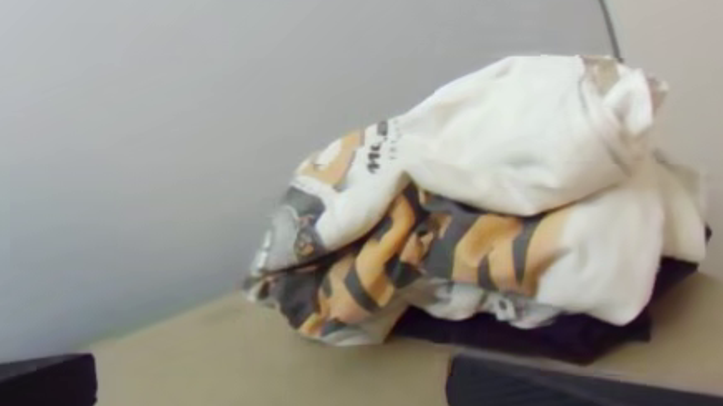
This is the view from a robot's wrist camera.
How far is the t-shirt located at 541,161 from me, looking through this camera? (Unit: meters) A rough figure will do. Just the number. 0.27
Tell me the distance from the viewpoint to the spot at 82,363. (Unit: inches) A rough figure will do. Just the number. 4
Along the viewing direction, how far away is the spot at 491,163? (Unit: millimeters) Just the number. 299
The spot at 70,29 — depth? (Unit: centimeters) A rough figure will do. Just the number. 51
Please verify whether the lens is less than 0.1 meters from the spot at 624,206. no
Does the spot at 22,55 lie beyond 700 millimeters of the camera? no
